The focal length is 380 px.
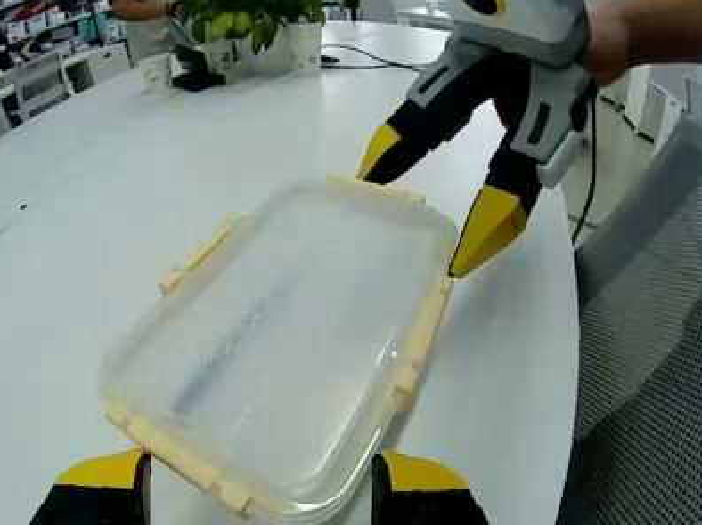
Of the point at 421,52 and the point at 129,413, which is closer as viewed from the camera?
the point at 129,413

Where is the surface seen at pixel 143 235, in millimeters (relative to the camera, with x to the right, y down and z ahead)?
(-179, -25, 293)

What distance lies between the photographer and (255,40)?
62.1 centimetres

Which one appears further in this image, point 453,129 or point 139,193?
point 139,193

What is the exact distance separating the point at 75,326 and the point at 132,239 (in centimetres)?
10.2

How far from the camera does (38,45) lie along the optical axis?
122.28 inches

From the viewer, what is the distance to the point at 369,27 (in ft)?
4.693

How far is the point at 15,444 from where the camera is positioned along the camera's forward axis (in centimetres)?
13.9

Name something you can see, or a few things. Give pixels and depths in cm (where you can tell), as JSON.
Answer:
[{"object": "potted plant", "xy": [250, 0], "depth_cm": 58.3}, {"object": "clear plastic food container", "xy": [287, 346]}, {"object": "grey mesh chair", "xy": [699, 376]}]

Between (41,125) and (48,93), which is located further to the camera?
(48,93)

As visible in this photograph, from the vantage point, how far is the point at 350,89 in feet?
2.038

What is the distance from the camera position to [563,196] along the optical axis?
38.5cm

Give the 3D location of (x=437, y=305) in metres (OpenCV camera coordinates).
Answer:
(0.038, 0.018, 0.161)

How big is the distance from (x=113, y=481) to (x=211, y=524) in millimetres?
93

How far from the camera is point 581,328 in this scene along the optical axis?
0.277m

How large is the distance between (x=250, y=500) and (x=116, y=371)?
3.01 inches

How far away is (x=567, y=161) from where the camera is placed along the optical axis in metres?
0.157

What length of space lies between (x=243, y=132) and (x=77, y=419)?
405 millimetres
